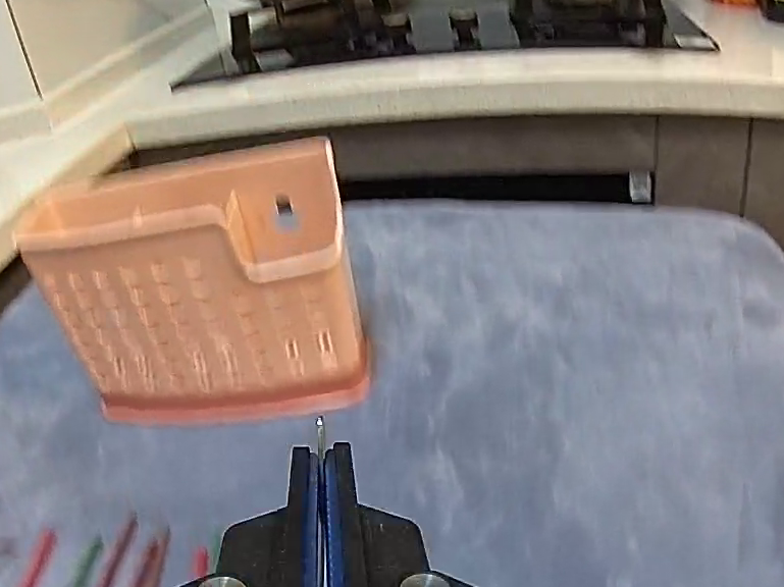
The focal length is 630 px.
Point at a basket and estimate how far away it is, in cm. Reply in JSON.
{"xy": [202, 291], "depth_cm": 33.7}
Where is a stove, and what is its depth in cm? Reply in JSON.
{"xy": [615, 10], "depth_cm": 75.4}
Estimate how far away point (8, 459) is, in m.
0.397
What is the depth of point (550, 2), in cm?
82.9
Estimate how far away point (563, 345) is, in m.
0.385
